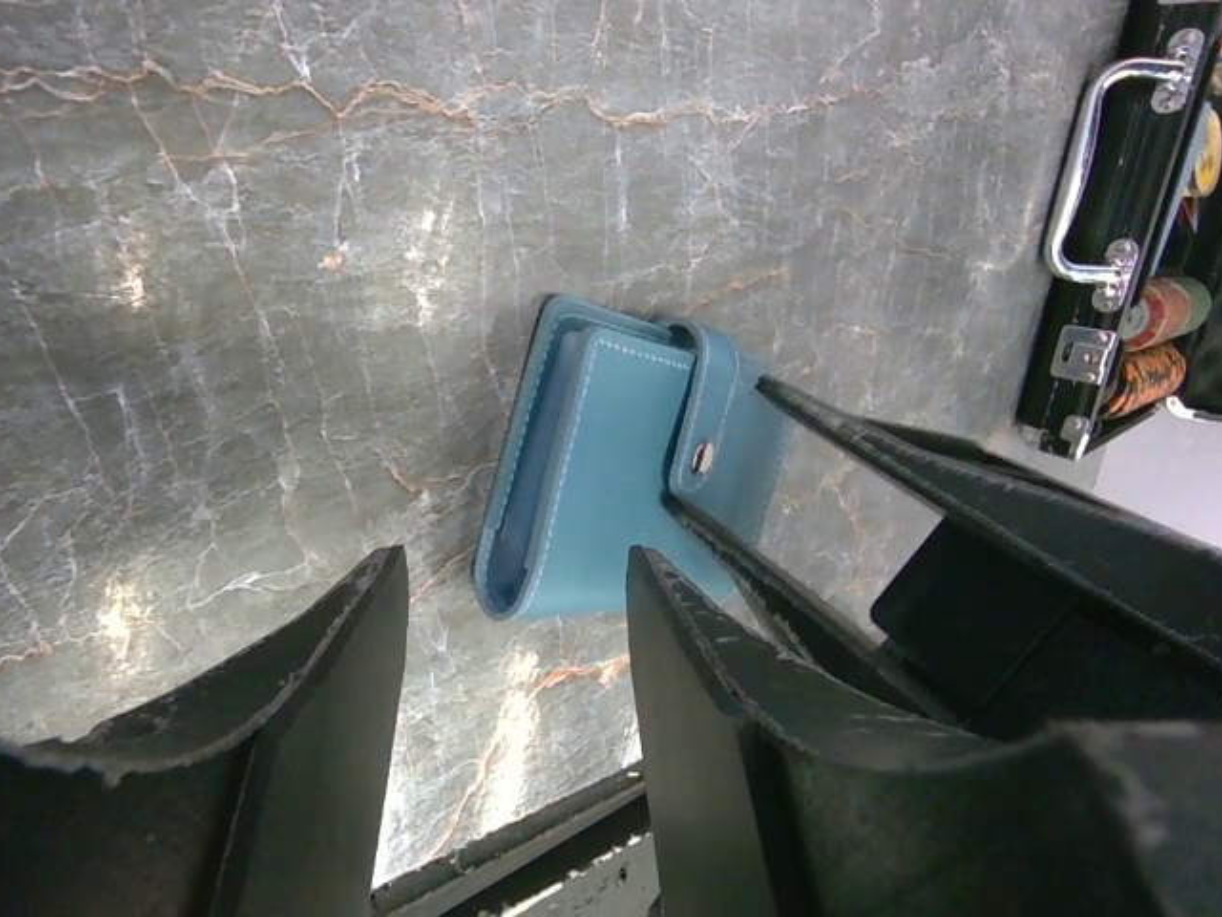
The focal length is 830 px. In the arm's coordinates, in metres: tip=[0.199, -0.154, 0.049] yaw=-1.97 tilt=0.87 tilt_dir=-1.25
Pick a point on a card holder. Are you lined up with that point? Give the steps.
Card holder: pixel (640, 421)
Spot straight below the gripper: (382, 496)
Gap right in the image ≈ 0.063 m
Gap up in the image ≈ 0.008 m
Image right, in the arm's axes = (cos(yaw), sin(yaw)) = (cos(-1.97), sin(-1.97)) = (-0.389, -0.921)
Image up, in the arm's axes = (-sin(yaw), cos(yaw)) = (0.921, -0.389)
Move = gap right * image right + gap up * image up = 0.063 * (-0.389, -0.921) + 0.008 * (0.921, -0.389) = (-0.017, -0.061) m
Target = tip + move = (0.199, -0.154) + (-0.017, -0.061) = (0.182, -0.215) m
Length of the move = sqrt((-0.017)^2 + (-0.061)^2) = 0.063 m
Lined up (within 0.02 m)? 0.063 >= 0.02, so no
